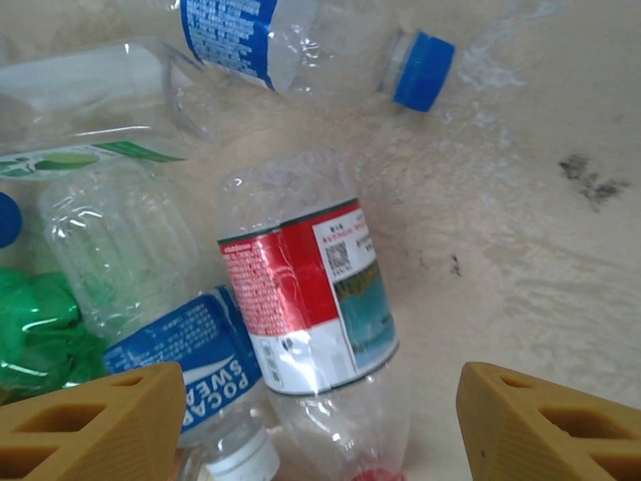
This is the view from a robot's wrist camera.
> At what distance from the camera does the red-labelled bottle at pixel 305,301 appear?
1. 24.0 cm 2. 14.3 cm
2
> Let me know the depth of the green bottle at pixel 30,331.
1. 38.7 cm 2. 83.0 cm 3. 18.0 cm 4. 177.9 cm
3
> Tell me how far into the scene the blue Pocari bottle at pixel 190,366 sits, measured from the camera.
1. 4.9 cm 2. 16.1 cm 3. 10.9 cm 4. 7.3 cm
2
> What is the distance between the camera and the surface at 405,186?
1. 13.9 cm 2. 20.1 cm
2
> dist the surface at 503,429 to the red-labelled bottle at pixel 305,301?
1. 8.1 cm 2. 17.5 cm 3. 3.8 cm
1
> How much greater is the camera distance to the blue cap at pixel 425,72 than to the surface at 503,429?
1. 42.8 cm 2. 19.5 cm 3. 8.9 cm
3
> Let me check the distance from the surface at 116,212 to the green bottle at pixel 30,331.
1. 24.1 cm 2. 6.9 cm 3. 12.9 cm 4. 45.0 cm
2
